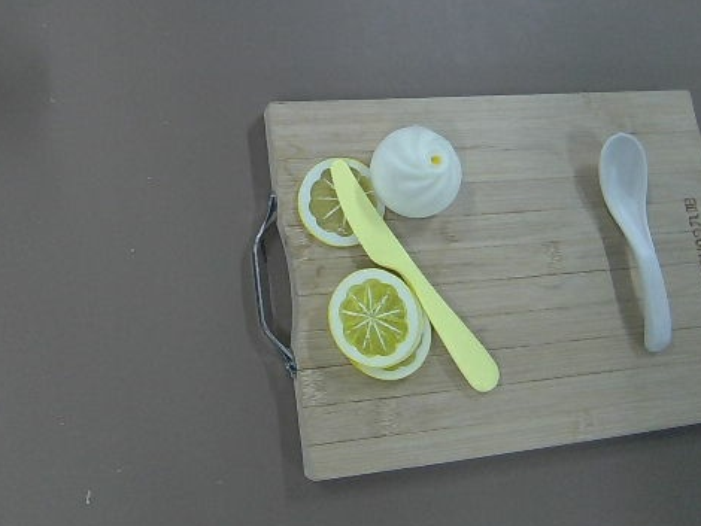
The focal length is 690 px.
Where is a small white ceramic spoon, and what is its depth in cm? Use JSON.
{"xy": [622, 166], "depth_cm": 49.0}
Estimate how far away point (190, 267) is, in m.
0.44
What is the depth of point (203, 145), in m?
0.46
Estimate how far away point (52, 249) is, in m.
0.42
